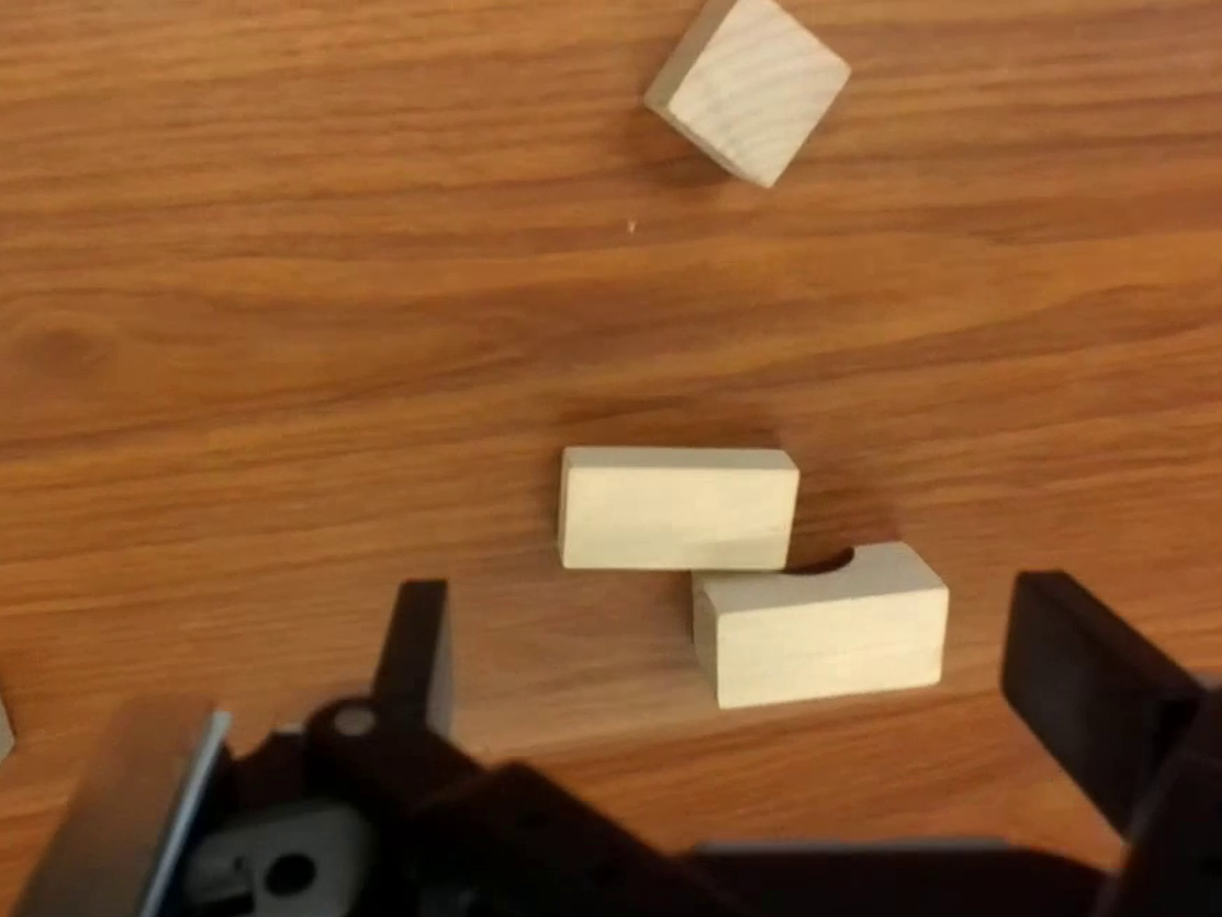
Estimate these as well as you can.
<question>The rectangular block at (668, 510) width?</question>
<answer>0.032m.</answer>
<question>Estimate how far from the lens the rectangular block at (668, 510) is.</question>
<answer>0.270m.</answer>
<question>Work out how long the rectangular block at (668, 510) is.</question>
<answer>0.062m.</answer>
